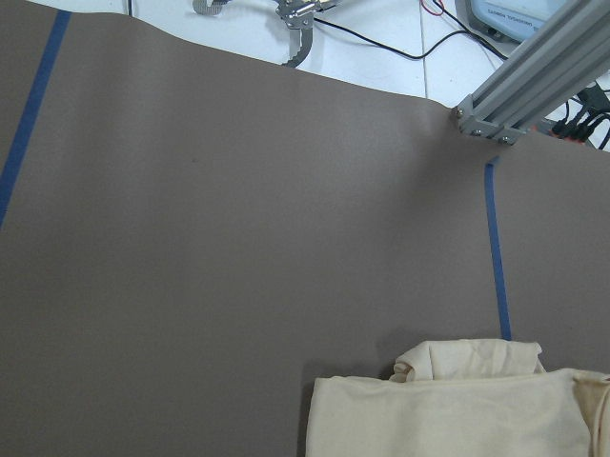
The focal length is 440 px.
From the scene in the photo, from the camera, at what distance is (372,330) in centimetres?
34.7

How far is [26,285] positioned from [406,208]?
0.30 metres

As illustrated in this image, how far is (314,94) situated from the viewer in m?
0.41

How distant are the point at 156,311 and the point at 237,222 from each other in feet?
0.29

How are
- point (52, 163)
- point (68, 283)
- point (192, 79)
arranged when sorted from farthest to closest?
point (192, 79), point (52, 163), point (68, 283)

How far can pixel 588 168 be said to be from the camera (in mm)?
492

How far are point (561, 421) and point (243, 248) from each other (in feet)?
0.98

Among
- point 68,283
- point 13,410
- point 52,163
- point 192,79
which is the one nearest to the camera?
point 13,410

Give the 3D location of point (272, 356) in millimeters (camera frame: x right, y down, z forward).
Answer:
(-24, 90, 317)

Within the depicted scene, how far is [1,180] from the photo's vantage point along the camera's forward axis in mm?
303

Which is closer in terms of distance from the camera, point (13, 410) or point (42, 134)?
point (13, 410)

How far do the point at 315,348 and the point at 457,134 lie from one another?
10.38 inches

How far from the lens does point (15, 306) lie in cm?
27.9

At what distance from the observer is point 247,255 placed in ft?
1.11

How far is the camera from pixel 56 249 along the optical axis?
0.978 ft

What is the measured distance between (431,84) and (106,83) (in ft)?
1.43

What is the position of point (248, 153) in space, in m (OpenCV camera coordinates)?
(-0.047, -0.064, 0.369)

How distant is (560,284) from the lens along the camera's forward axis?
42.1cm

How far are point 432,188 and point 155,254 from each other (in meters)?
0.25

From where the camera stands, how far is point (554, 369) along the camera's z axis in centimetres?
38.6

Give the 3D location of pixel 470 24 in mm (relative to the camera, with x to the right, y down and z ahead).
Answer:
(257, -323, 689)

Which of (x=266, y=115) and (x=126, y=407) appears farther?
(x=266, y=115)

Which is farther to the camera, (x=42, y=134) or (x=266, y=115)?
(x=266, y=115)
